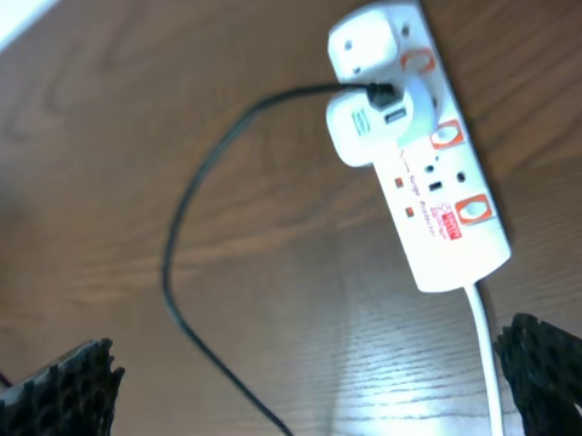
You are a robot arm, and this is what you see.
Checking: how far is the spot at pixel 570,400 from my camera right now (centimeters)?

7.2 centimeters.

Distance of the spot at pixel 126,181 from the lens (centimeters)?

42.1 centimeters.

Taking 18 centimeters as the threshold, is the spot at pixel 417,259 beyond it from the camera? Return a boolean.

True

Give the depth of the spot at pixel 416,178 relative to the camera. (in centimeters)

27.3 centimeters.

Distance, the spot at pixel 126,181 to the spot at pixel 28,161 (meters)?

0.169 meters.

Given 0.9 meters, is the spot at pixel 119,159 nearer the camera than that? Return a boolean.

True

